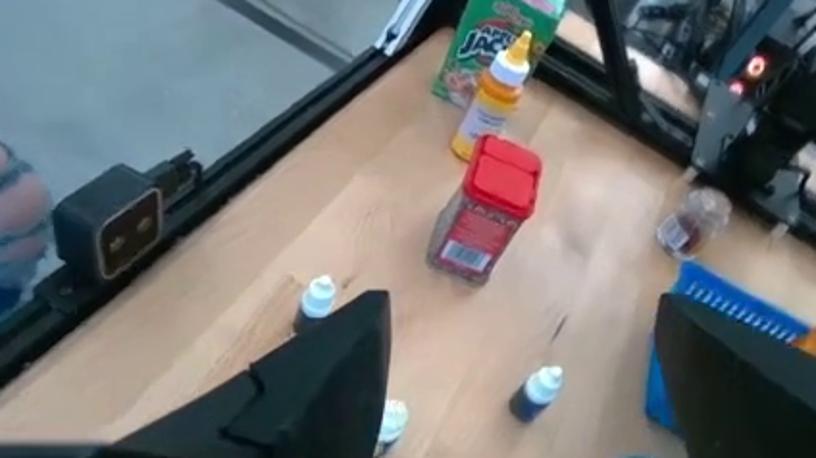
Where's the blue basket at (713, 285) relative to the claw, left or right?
Right.
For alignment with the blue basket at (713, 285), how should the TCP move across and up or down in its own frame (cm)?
Right 16.6 cm, then down 15.4 cm.
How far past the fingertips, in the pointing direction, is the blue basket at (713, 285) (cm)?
31.5 cm.
